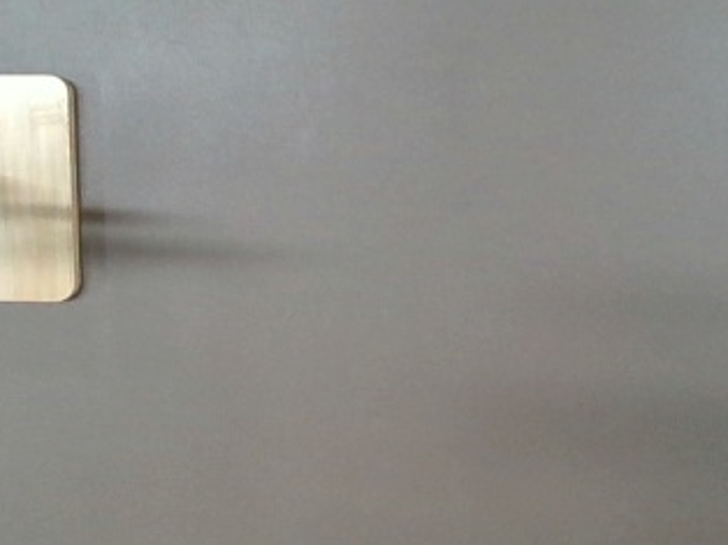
### distance camera the spot at 302,244
It's roughly 25.5 in from the lens.

### Can you tell how far the spot at 133,96 is from the camera?
About 25.1 in.

### Check whether the distance from the camera to the spot at 715,54 is below 10 in. Write 1 for yes and 0 for no.
0

### please estimate depth for the spot at 263,434
The camera is 26.3 in from the spot at 263,434.

### the camera and the spot at 573,149 less than 49 in apart? Write 1 for yes and 0 for no.
1

### If I drew a straight line from the spot at 715,54 to the spot at 302,244, how long would it be?
12.5 in or so.

### Please report the distance between the lens and the spot at 550,448.
26.0 in, roughly.

### What distance separates the spot at 237,446 from the camera?
Roughly 26.3 in from the viewpoint.

